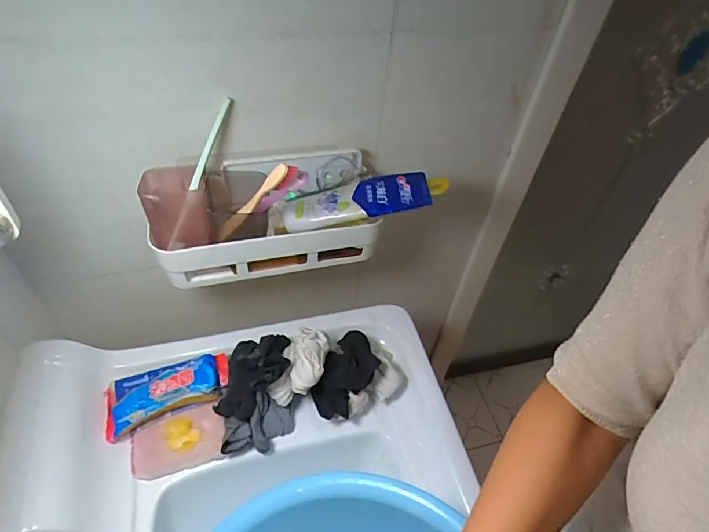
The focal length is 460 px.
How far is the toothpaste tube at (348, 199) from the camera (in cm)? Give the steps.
Edge pixels: (282, 218), (429, 186)
Physical size ≈ 16.9 cm
Size in the image = √((429 - 282)² + (218 - 186)²) = 150 px
Distance = focal length · physical size / size in the image = 460 · 16.9 / 150 = 51.8 cm
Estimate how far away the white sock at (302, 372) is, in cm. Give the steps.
Edge pixels: (318, 329), (283, 407)
Physical size ≈ 10.5 cm
Size in the image = √((318 - 283)² + (407 - 329)²) = 85 px
Distance = focal length · physical size / size in the image = 460 · 10.5 / 85 = 56.8 cm
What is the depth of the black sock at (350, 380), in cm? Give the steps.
Edge pixels: (367, 339), (319, 415)
Physical size ≈ 11.3 cm
Size in the image = √((367 - 319)² + (415 - 339)²) = 90 px
Distance = focal length · physical size / size in the image = 460 · 11.3 / 90 = 57.8 cm
